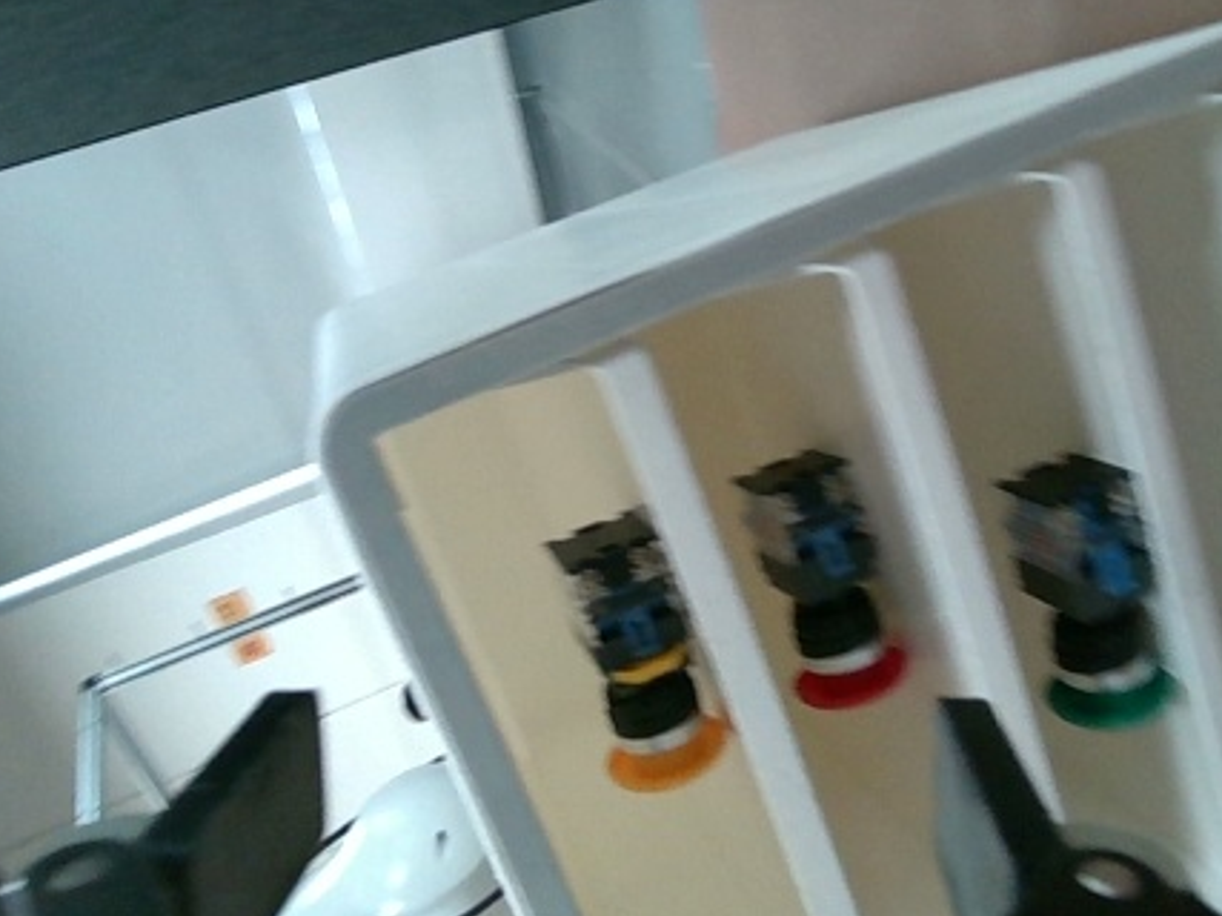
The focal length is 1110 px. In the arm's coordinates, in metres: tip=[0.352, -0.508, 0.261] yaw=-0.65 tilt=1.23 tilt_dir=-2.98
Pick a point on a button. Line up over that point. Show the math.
Button: at (645, 671)
Where the gripper would land: right of the image
Gap right in the image ~ -0.075 m
Gap up in the image ~ -0.138 m
Image right, in the arm's axes = (cos(yaw), sin(yaw)) = (cos(-0.65), sin(-0.65)) = (0.796, -0.605)
Image up, in the arm's axes = (-sin(yaw), cos(yaw)) = (0.605, 0.796)
Move = gap right * image right + gap up * image up = -0.075 * (0.796, -0.605) + (-0.138) * (0.605, 0.796) = (-0.143, -0.064) m
Goal = tip + move = (0.352, -0.508) + (-0.143, -0.064) = (0.209, -0.572) m
Length of the move = sqrt((-0.143)**2 + (-0.064)**2) = 0.157 m
Already lined up (within 0.02 m)? 0.157 >= 0.02, so no
